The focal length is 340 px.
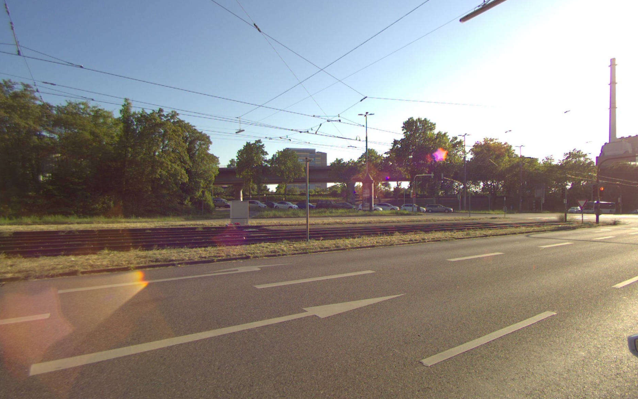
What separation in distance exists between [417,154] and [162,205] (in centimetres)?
4495

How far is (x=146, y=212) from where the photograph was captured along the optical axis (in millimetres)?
33949

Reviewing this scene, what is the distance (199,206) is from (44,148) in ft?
58.9

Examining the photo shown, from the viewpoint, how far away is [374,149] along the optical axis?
68228 mm

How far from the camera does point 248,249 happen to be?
993cm

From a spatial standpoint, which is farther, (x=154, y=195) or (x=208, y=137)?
(x=208, y=137)

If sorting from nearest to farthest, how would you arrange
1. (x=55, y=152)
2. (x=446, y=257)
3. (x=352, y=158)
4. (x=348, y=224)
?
(x=446, y=257) < (x=348, y=224) < (x=55, y=152) < (x=352, y=158)

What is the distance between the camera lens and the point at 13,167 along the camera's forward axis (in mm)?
30043

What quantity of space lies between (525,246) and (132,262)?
12.3 metres

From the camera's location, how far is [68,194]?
1226 inches

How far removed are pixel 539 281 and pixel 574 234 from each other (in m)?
13.3

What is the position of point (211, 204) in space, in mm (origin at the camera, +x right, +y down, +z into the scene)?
(-14568, 639, 45484)

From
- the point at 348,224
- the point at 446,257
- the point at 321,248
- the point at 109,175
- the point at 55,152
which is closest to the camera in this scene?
the point at 446,257

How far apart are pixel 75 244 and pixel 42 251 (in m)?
1.72

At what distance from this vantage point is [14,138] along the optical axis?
30128 mm

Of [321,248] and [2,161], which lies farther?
[2,161]

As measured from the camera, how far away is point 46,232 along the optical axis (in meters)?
15.4

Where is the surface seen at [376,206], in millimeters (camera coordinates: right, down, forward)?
(8075, 1016, 47446)

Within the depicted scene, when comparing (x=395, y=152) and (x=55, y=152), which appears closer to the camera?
(x=55, y=152)

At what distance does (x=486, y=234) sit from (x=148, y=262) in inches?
589

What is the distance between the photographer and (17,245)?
10267mm

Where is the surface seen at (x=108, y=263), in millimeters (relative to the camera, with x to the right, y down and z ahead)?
(-4825, 1417, 7698)

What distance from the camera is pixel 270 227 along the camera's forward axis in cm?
2014
